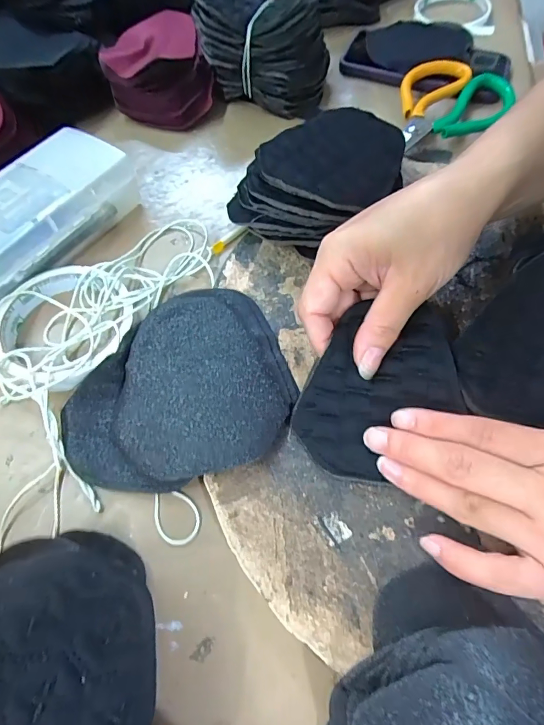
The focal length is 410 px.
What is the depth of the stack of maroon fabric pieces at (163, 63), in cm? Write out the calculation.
Edges: (141, 21), (183, 131)
Real size ≈ 11.4 cm
Apparent size = √((183 - 141)² + (131 - 21)²) = 118 px
Depth = focal length × real size / apparent size = 410 × 11.4 / 118 = 39.6 cm
